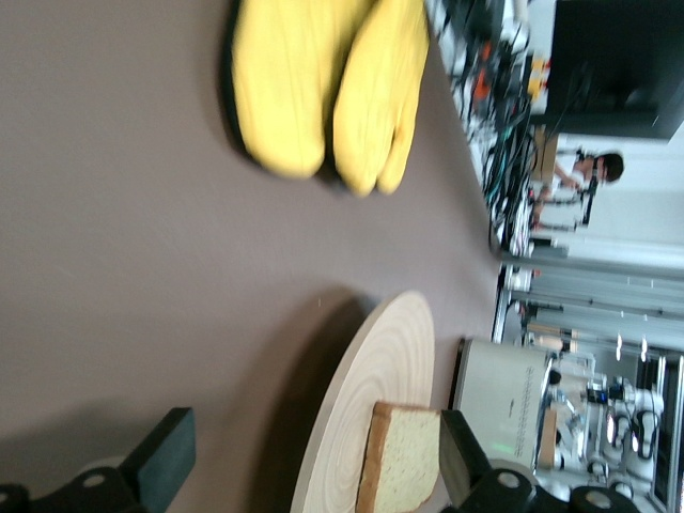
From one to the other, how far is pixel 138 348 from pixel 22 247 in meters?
0.060

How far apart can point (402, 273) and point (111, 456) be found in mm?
349

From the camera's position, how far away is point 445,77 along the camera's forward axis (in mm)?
528

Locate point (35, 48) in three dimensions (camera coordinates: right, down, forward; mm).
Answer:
(-92, -63, 123)

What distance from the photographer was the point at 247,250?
0.727ft

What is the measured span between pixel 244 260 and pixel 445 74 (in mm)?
428

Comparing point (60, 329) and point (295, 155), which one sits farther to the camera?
point (295, 155)

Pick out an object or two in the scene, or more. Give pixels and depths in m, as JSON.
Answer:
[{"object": "plate", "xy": [395, 352], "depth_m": 0.375}]

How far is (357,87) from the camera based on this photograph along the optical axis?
0.234 metres

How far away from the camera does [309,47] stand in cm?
21.5

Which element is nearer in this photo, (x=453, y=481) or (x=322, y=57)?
(x=453, y=481)

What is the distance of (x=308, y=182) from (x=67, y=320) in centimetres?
16.1

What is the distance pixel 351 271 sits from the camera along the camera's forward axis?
0.343m

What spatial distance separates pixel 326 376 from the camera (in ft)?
1.072

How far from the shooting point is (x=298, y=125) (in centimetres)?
21.7

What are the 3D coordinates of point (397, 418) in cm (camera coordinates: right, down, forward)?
(4.4, 13.5, 35.4)

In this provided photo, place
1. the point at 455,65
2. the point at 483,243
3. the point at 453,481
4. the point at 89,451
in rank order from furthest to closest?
the point at 483,243, the point at 455,65, the point at 89,451, the point at 453,481

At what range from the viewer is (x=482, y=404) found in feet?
2.711
